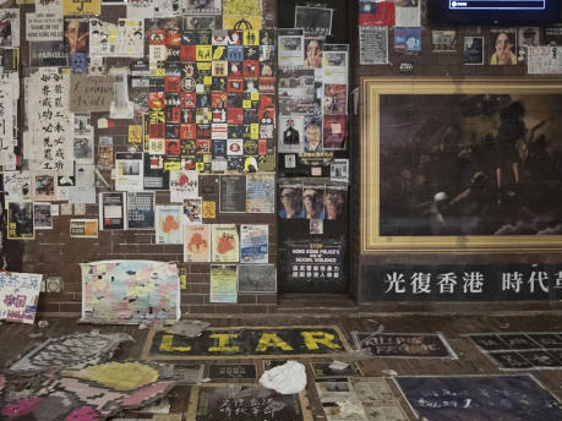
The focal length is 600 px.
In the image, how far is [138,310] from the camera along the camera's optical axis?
5.61m

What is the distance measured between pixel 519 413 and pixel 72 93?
434 centimetres

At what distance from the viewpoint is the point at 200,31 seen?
542cm

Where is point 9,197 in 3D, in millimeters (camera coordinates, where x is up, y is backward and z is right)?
(118, -5445, -2577)

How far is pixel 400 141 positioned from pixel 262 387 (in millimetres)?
2694

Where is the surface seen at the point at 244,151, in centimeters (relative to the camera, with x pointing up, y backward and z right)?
(56, -561, -36)

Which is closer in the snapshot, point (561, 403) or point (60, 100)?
point (561, 403)

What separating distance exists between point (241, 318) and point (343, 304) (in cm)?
100

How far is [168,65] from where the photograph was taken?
5435 millimetres

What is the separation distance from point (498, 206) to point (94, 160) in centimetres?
386

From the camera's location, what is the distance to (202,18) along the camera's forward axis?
5412 mm

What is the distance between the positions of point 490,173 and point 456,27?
142 centimetres

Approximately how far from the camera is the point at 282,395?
432cm

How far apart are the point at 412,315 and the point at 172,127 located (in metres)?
2.87

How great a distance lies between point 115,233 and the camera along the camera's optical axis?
18.3 feet

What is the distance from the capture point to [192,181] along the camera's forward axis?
5602 mm

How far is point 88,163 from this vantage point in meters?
5.48

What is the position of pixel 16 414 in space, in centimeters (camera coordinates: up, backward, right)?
(-131, -384, -171)

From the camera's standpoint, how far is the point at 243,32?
5.46m
